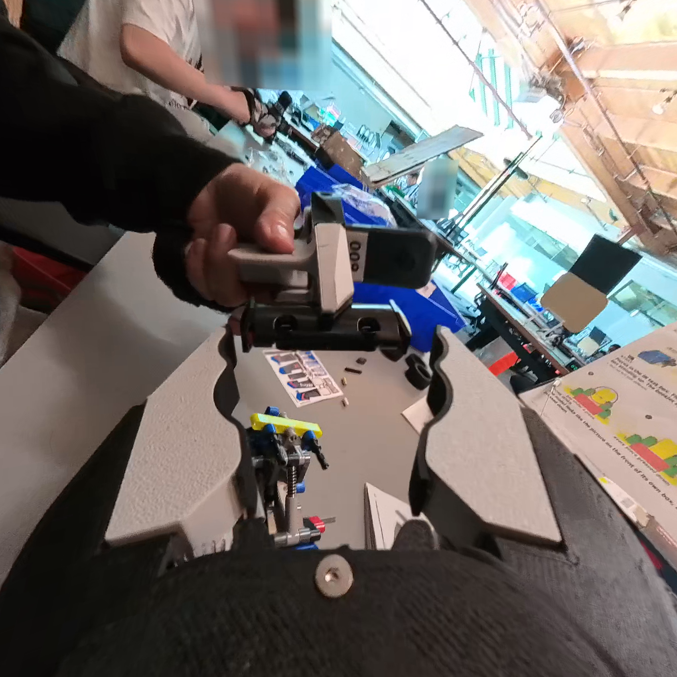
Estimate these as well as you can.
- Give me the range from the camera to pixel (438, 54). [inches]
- 199.5 inches
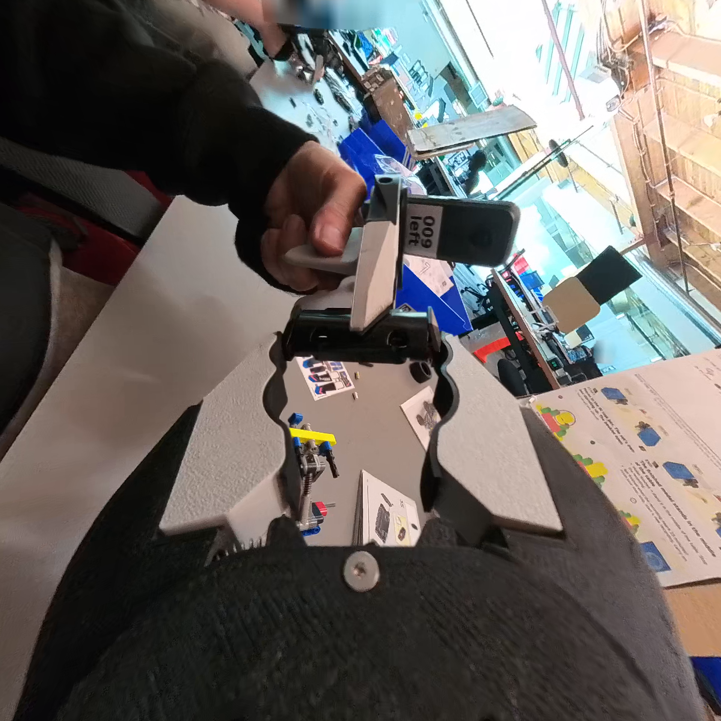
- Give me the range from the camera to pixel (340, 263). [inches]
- 5.8 inches
